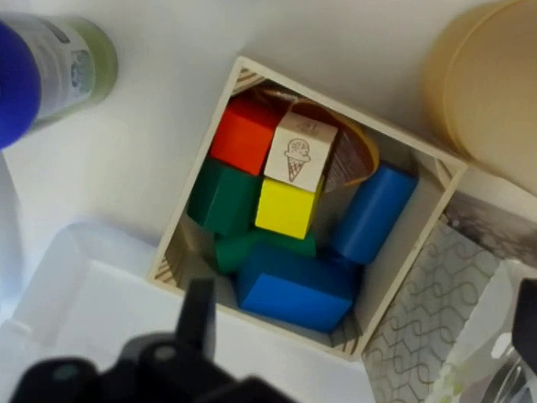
Input: Sliding the light wooden box at (183, 258) straight sideways out of the frame, which way is the longer trip, right or left?
Output: right
Input: Suppose the image is mirrored so that its top and bottom trade places. Is the light wooden box at (183, 258) then on the right or left side?
Output: left
